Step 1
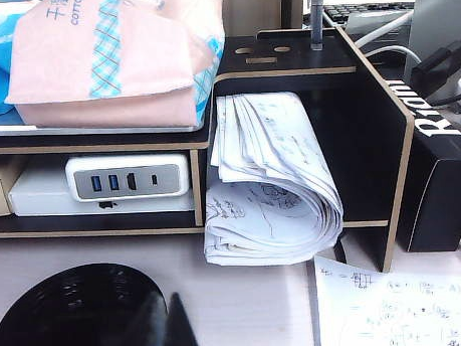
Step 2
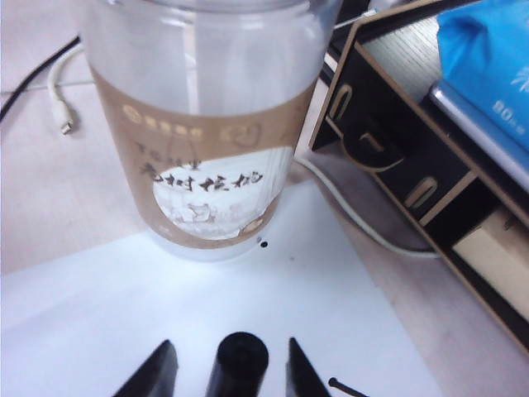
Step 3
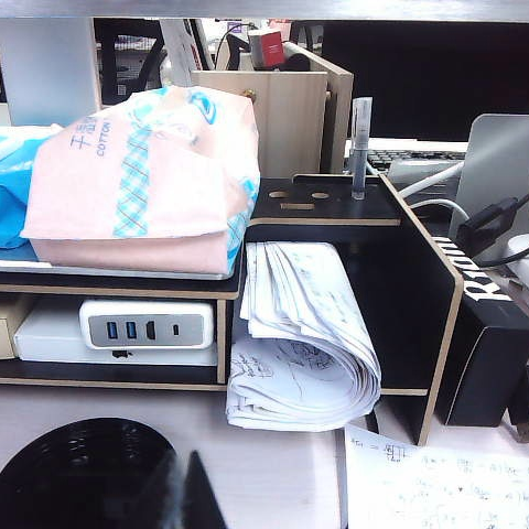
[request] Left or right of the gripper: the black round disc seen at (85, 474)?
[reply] Left
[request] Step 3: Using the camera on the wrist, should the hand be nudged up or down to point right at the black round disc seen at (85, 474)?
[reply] Down
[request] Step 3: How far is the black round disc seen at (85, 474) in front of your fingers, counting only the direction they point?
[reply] 12.6 centimetres
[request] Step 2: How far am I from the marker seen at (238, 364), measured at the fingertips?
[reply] 1.1 centimetres
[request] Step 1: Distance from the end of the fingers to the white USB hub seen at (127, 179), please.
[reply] 20.7 centimetres
